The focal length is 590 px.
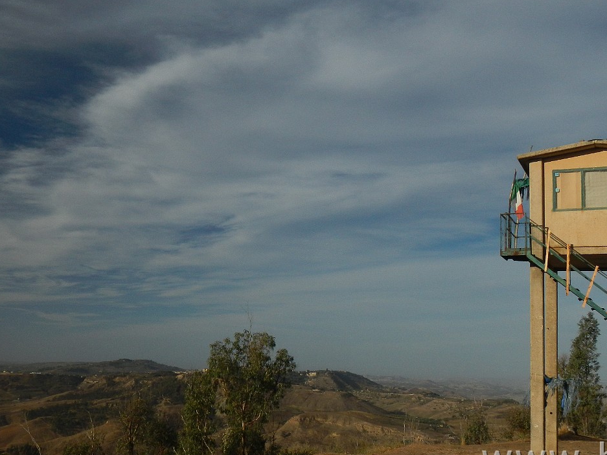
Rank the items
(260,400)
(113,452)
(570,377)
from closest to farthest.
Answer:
(260,400)
(570,377)
(113,452)

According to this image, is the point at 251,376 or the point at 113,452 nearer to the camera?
the point at 251,376

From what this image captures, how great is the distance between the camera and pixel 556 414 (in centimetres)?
1779

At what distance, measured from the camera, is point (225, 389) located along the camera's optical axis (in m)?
22.4

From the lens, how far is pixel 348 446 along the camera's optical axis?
55633 mm

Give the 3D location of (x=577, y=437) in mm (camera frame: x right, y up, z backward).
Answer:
(12018, -9236, -25174)

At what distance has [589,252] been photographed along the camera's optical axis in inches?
696

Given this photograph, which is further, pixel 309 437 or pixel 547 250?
pixel 309 437

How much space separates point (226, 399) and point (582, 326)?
22696mm

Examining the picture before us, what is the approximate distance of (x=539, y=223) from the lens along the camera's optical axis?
18369 mm

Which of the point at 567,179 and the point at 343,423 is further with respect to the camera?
the point at 343,423

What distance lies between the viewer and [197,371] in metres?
26.5

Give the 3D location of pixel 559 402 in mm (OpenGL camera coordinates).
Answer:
(8045, -5521, -18084)

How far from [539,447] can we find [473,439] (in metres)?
11.6

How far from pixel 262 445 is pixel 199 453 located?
12.7 ft

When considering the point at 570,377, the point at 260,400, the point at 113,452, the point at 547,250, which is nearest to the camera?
the point at 547,250

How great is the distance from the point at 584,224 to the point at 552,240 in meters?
1.05

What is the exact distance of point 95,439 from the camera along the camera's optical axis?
94.7ft

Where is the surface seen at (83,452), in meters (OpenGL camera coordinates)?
(-10.44, -10.69, -28.16)

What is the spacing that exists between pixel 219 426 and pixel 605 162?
19776 millimetres

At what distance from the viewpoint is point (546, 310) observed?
18638 mm

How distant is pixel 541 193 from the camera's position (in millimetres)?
18630

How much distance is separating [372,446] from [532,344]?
11.9 meters
